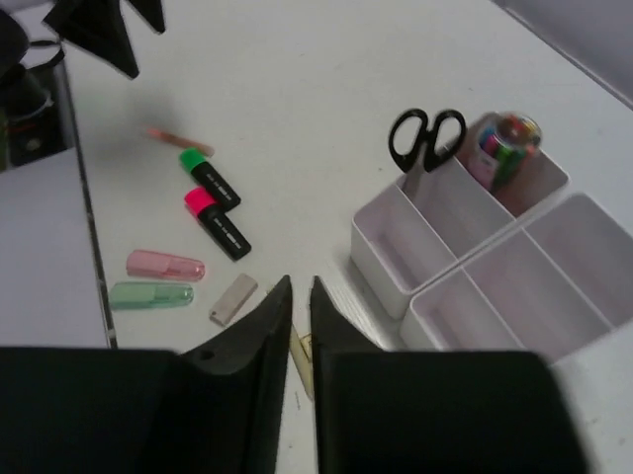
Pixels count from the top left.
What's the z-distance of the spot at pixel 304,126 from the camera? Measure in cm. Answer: 52.4 cm
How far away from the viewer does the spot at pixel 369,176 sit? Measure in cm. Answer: 47.8 cm
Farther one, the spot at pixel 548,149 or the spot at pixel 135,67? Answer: the spot at pixel 548,149
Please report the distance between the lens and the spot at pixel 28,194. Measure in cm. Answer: 47.9 cm
